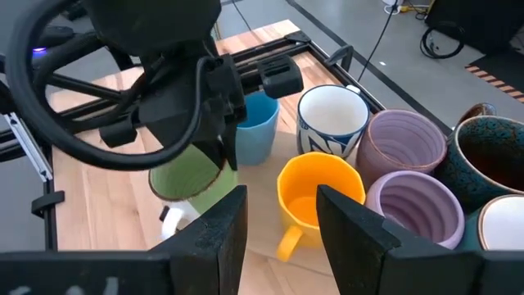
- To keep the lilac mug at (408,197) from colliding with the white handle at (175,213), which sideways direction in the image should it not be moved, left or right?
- left
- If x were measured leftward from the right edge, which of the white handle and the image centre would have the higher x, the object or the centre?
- the object
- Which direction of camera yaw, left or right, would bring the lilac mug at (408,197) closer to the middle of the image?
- right
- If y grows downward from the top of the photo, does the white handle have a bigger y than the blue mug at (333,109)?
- yes
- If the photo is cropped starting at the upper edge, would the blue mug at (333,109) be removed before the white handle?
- yes
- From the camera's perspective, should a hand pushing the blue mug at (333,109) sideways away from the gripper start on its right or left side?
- left
